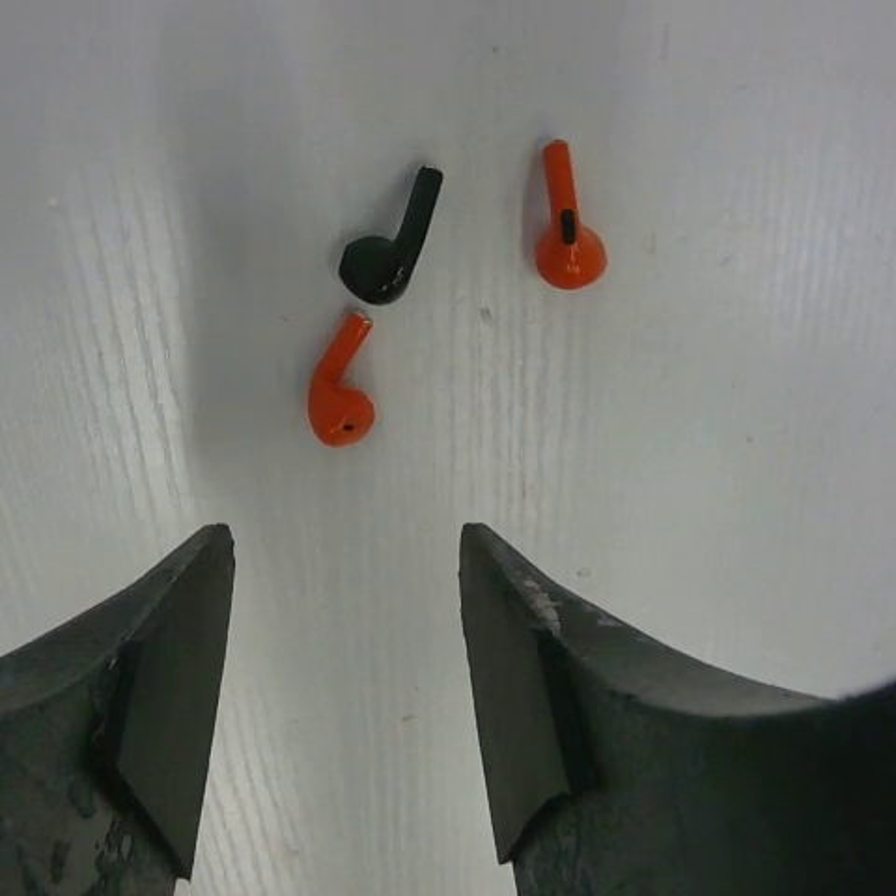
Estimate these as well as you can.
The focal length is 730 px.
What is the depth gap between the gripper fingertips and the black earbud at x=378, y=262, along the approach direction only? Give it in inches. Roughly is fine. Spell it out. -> Two inches
